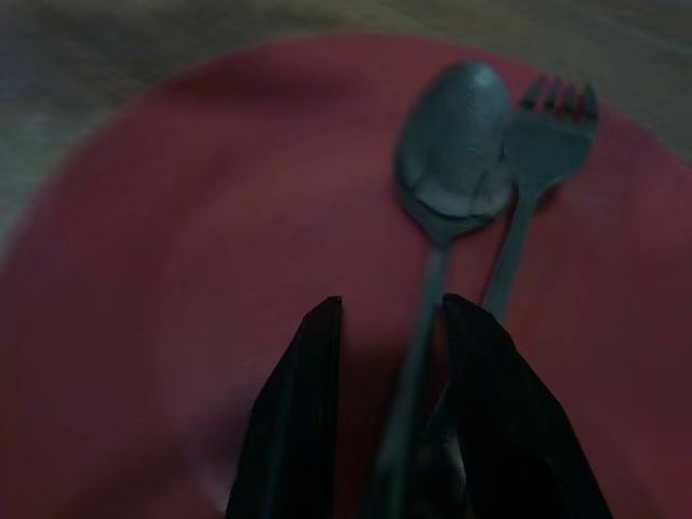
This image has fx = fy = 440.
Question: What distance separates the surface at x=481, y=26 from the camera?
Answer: Roughly 19.5 centimeters.

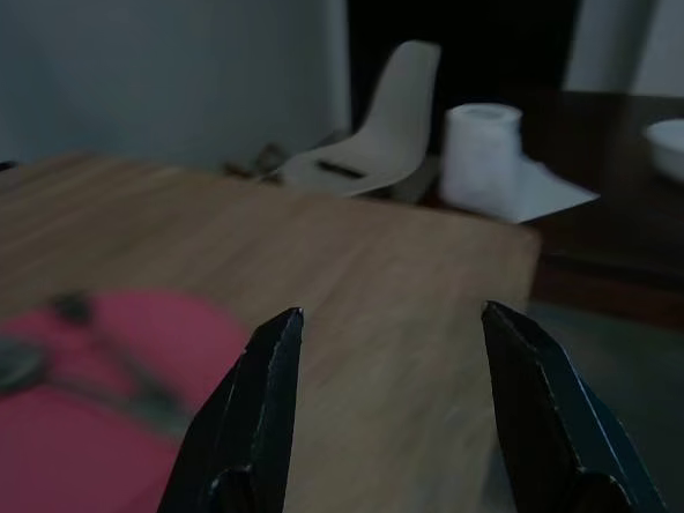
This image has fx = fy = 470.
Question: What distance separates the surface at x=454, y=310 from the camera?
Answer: Roughly 33.0 centimeters.

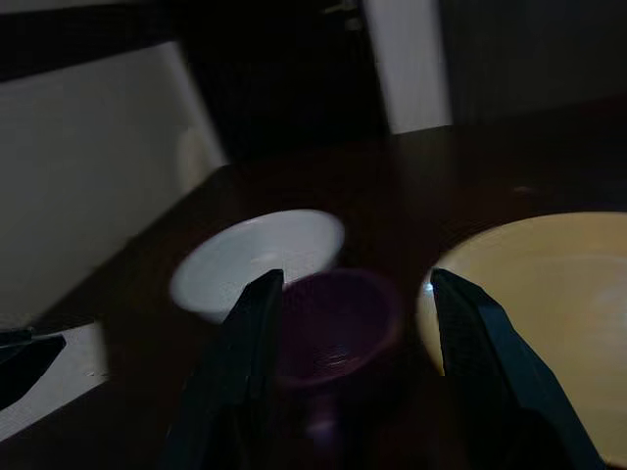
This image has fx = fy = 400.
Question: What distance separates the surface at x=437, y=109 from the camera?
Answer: Roughly 77.5 centimeters.

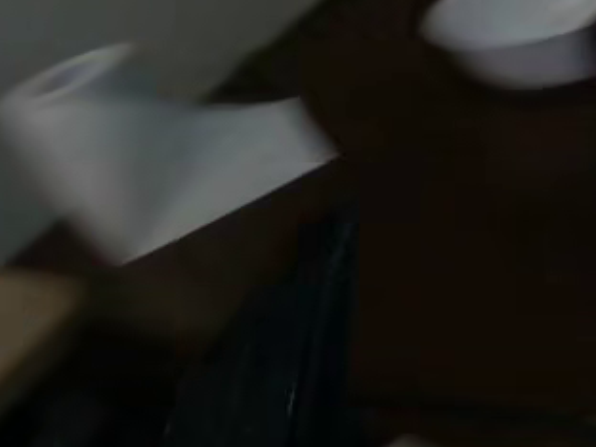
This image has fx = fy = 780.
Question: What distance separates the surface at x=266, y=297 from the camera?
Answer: Roughly 8.7 centimeters.

